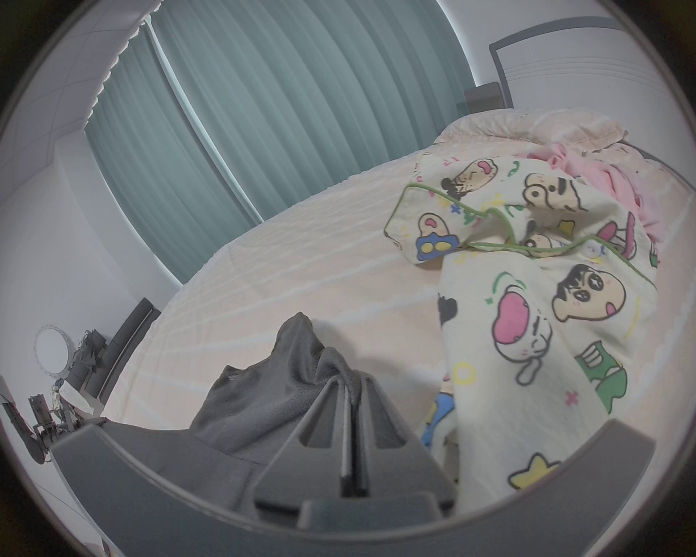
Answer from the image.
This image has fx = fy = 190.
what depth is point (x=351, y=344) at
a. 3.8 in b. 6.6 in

b.

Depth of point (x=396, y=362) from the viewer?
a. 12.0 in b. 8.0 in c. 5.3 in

c.

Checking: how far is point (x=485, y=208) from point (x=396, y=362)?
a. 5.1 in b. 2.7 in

a.

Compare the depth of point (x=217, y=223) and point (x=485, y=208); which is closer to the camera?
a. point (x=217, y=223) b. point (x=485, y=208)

b.

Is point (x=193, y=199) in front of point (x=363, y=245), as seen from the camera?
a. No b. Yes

a.

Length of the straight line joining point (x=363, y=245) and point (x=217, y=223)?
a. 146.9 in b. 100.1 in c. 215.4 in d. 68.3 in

d.

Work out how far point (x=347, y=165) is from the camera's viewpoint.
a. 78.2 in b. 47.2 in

b.

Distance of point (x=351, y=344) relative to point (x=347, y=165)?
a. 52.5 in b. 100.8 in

a.

